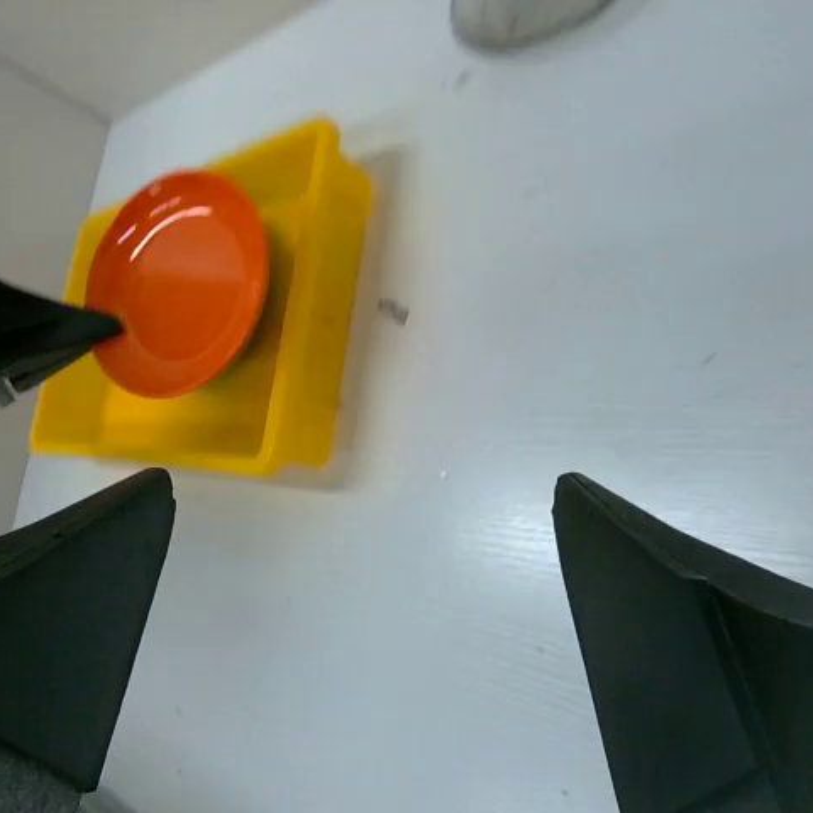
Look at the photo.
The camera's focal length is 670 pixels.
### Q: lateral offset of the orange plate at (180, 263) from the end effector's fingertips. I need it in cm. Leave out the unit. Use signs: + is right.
-14.1

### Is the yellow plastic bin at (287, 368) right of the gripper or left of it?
left

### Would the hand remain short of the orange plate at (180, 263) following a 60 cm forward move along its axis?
Nope

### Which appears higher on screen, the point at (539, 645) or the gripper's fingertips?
The gripper's fingertips

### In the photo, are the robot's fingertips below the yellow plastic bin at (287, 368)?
Yep

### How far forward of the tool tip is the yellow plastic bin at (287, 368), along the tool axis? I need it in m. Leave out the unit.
0.198

